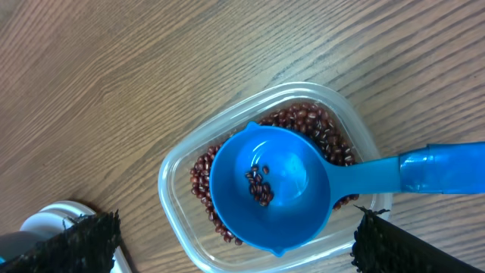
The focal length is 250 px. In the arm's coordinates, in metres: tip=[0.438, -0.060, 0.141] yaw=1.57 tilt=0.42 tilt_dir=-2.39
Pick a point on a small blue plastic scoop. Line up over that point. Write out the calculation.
Small blue plastic scoop: pixel (440, 169)
Spot straight below the gripper: (281, 160)
Gap right in the picture ~ 0.091 m
Gap up in the picture ~ 0.013 m, ignoring height (the point only appears below the landing spot because of the viewpoint)
Picture right, in the arm's axes = (cos(yaw), sin(yaw)) = (cos(1.57), sin(1.57)) = (0.001, 1.000)
Picture up, in the arm's axes = (-sin(yaw), cos(yaw)) = (-1.000, 0.001)
Move = gap right * picture right + gap up * picture up = 0.091 * (0.001, 1.000) + 0.013 * (-1.000, 0.001) = (-0.013, 0.091) m
Goal = tip + move = (0.438, -0.060) + (-0.013, 0.091) = (0.425, 0.031) m
Length of the move = sqrt((-0.013)**2 + 0.091**2) = 0.092 m
Already lined up (within 0.02 m)? 0.092 >= 0.02, so no
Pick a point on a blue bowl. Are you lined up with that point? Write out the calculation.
Blue bowl: pixel (276, 227)
Spot straight below the gripper: (281, 160)
Gap right in the picture ~ 0.001 m
Gap up in the picture ~ -0.049 m
Picture right, in the arm's axes = (cos(yaw), sin(yaw)) = (cos(1.57), sin(1.57)) = (0.001, 1.000)
Picture up, in the arm's axes = (-sin(yaw), cos(yaw)) = (-1.000, 0.001)
Move = gap right * picture right + gap up * picture up = 0.001 * (0.001, 1.000) + (-0.049) * (-1.000, 0.001) = (0.049, 0.001) m
Goal = tip + move = (0.438, -0.060) + (0.049, 0.001) = (0.487, -0.059) m
Length of the move = sqrt(0.049**2 + 0.001**2) = 0.049 m
Lined up (within 0.02 m)? 0.049 >= 0.02, so no
